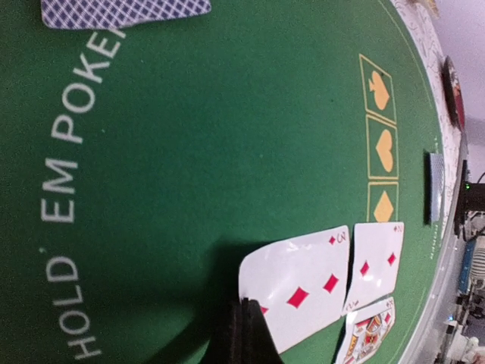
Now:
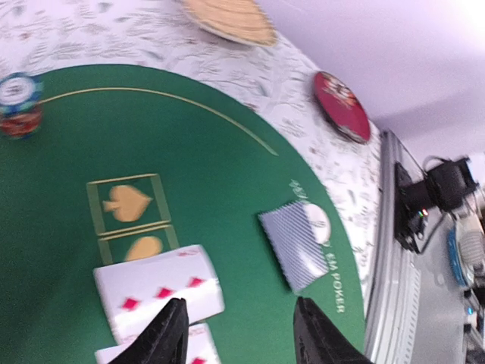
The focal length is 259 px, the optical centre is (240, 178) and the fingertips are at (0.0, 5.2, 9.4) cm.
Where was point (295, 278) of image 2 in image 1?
[433, 211]
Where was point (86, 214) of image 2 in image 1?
[359, 83]
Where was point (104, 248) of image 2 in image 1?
[367, 124]
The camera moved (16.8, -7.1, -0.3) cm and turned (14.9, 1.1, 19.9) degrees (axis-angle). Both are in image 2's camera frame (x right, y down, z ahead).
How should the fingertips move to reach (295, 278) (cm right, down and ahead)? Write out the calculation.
Match in image 1: (433, 211)
Lens distortion: too large to triangulate
Depth ≈ 23.0 cm
Right of the camera ≈ 5.2 cm
Down from the camera ≈ 9.5 cm
From the fingertips = (right, down, depth) - fingertips = (5.2, 9.5, 23.0) - (0.0, 5.2, 9.4) = (5.2, 4.3, 13.6) cm
Would the fingertips close on that exact spot? no
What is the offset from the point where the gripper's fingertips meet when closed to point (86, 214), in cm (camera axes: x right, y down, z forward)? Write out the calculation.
Match in image 1: (359, 83)
Lens distortion: too large to triangulate
Depth ≈ 16.7 cm
Right of the camera ≈ -11.4 cm
Down from the camera ≈ 2.6 cm
From the fingertips = (right, down, depth) - fingertips = (-11.4, 2.6, 16.7) - (0.0, 5.2, 9.4) = (-11.4, -2.6, 7.3) cm
Would the fingertips close on that exact spot? no
